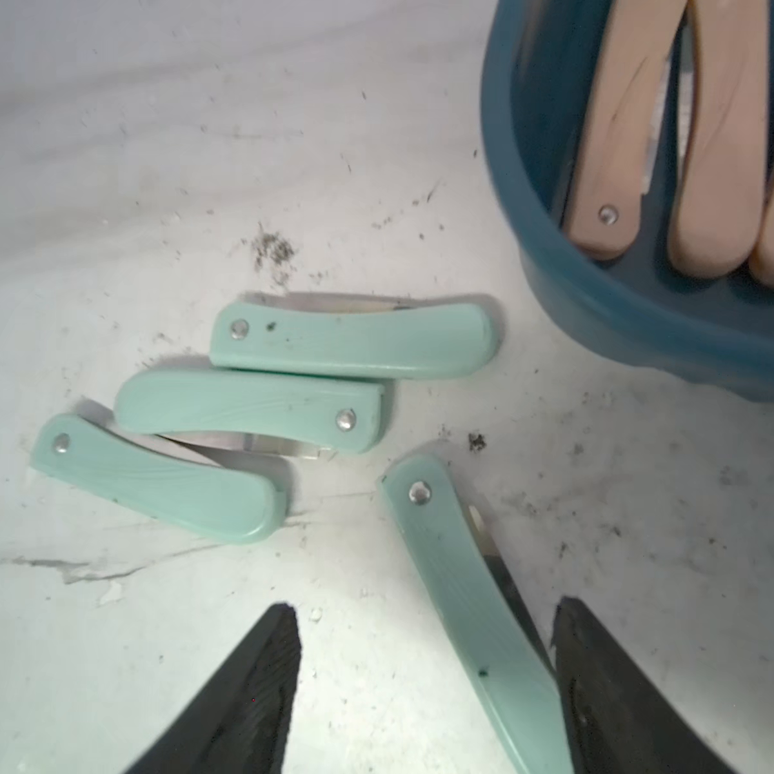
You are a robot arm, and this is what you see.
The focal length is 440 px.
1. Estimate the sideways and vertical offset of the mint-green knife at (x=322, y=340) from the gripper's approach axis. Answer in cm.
left by 3.3 and up by 3.5
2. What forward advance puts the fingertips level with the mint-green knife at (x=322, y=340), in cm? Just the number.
6.9
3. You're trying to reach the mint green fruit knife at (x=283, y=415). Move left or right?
left
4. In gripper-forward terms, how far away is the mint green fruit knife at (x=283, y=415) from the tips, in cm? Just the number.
6.1
